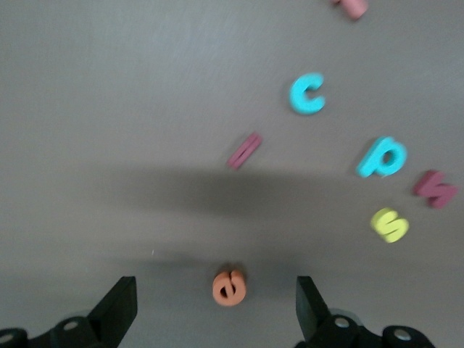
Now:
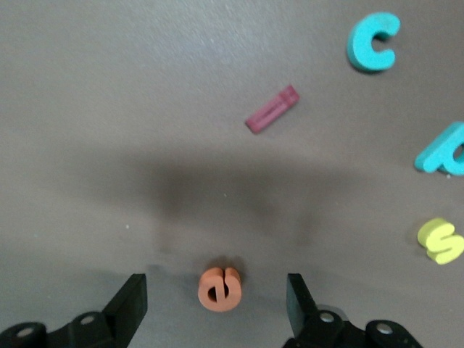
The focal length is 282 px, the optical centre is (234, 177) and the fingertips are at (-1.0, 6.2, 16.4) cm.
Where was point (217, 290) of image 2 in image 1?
[227, 289]
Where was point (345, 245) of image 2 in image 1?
[318, 239]
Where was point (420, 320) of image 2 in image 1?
[386, 291]
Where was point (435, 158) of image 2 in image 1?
[369, 165]
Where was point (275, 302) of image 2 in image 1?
[273, 292]
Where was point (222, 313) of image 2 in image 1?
[232, 307]
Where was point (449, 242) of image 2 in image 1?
[396, 224]
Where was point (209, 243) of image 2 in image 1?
[216, 251]
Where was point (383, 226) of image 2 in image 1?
[342, 220]
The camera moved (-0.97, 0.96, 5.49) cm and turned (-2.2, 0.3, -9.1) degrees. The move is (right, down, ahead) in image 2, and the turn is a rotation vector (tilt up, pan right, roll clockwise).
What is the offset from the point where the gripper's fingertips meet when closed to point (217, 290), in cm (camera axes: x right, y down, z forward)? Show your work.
Same point in image 1: (227, 289)
Lens distortion: small
Without the rotation = (227, 289) rotated by (2.2, -0.3, 9.1) degrees = (209, 274)
Disparity in y = 274 - 290 = -16 px
Pixels from centre = 274 - 177 = 97 px
Depth = (focal length × move down - pixels from centre × move ahead) / disparity = (282 × 0.96 - 97 × 5.49) / (-16) = (270.72 - 532.53) / (-16) = -261.81 / (-16) = 16.4 cm
Right of the camera = (x - centre x) × depth / focal length = (217 - 234) × 16.4 / 282 = -1.0 cm
Down from the camera = (y - centre y) × depth / focal length = (290 - 177) × 16.4 / 282 = 6.6 cm
From the fingertips = (right, down, depth) - fingertips = (-1.0, 6.6, 16.4) - (-1.0, 6.2, 16.4) = (0.0, 0.4, 0.0) cm
Between the fingers? yes
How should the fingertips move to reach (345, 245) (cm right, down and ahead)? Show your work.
Same point in image 1: (318, 239)
Lens distortion: small
Without the rotation = (318, 239) rotated by (2.2, -0.3, 9.1) degrees = (306, 240)
Disparity in x = 306 - 345 = -39 px
Pixels from centre = 306 - 234 = 72 px
Depth = (focal length × move right - pixels from centre × move ahead) / disparity = (282 × (-0.97) - 72 × 5.49) / (-39) = (-273.54 - 395.28) / (-39) = -668.82 / (-39) = 17.1 cm
Right of the camera = (x - centre x) × depth / focal length = (345 - 234) × 17.1 / 282 = 6.7 cm
Down from the camera = (y - centre y) × depth / focal length = (245 - 177) × 17.1 / 282 = 4.1 cm
From the fingertips = (right, down, depth) - fingertips = (6.7, 4.1, 17.1) - (-1.0, 6.2, 16.4) = (7.7, -2.1, 0.7) cm
Between the fingers? no
